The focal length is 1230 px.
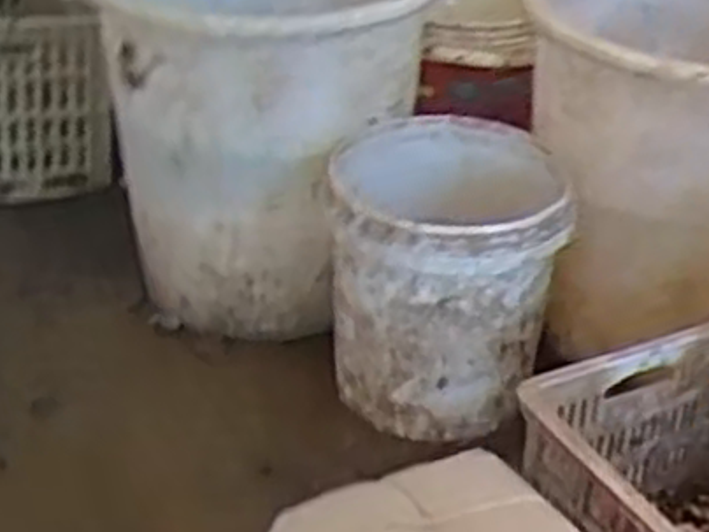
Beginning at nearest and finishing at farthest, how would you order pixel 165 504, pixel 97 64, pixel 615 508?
pixel 615 508 < pixel 165 504 < pixel 97 64

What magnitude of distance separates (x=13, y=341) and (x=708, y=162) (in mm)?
979

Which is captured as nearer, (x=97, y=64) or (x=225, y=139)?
(x=225, y=139)

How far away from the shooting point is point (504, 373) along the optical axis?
156.7cm

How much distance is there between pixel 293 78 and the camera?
1578 millimetres

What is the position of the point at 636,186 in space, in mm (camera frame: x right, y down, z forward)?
(340, -95, 1463)

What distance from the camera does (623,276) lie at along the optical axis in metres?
1.59

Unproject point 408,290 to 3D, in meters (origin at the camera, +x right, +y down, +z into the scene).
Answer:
(0.064, 0.029, 1.468)

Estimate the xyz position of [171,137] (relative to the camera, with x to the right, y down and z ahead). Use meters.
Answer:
(-0.237, -0.166, 1.608)

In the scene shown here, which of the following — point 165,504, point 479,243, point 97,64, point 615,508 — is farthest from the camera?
point 97,64

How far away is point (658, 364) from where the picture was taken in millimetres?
1317

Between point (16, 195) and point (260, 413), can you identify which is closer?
point (260, 413)

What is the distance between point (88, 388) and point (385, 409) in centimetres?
41.3

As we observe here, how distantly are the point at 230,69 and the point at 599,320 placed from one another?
597 mm

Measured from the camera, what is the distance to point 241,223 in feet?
5.63

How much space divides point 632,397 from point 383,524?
0.39 m

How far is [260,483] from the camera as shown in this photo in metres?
1.59

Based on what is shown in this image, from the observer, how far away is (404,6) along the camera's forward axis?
1.54 metres

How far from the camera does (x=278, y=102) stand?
1604 millimetres

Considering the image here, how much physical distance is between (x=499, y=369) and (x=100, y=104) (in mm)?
899

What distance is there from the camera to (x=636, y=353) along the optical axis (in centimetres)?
129.4

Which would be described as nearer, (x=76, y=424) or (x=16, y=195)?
(x=76, y=424)

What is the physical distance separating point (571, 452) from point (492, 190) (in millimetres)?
579
